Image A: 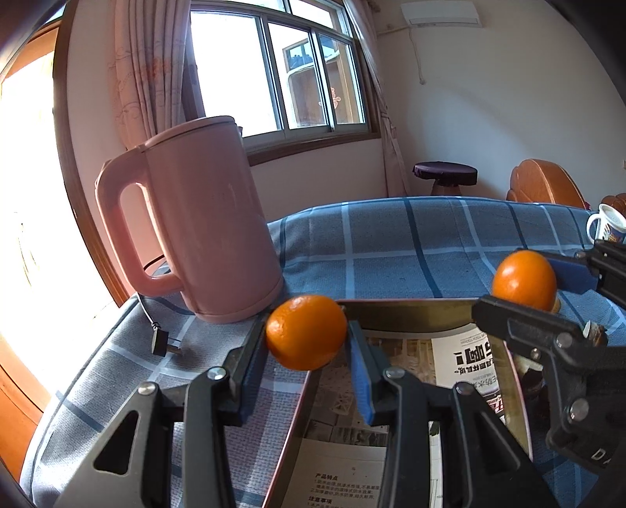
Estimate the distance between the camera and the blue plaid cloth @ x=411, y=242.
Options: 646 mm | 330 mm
330 mm
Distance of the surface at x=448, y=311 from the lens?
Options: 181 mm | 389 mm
181 mm
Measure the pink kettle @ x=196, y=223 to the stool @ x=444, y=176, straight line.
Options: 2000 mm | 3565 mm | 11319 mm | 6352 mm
2000 mm
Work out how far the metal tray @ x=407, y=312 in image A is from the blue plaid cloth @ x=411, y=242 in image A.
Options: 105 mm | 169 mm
169 mm
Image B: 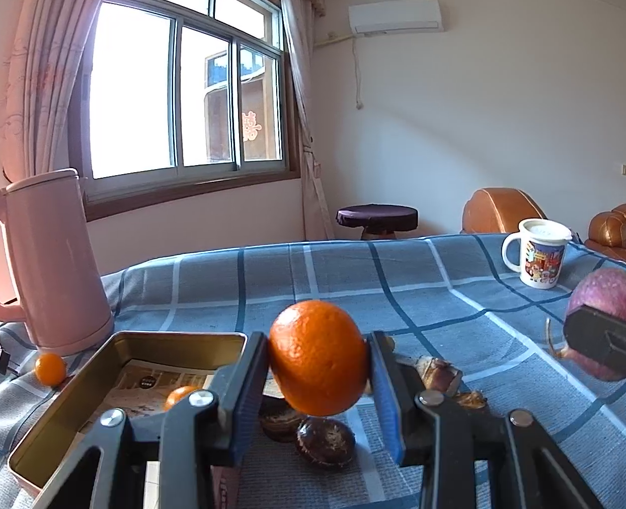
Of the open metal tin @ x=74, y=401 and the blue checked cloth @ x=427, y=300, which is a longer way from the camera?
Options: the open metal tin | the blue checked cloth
the blue checked cloth
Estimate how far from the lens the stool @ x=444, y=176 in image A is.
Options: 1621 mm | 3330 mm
1621 mm
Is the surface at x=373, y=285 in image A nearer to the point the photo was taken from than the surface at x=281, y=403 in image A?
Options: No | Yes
No
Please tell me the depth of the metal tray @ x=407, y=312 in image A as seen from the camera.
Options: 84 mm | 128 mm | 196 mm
196 mm
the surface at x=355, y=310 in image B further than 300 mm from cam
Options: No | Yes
Yes
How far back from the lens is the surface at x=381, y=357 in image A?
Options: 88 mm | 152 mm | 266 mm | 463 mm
88 mm
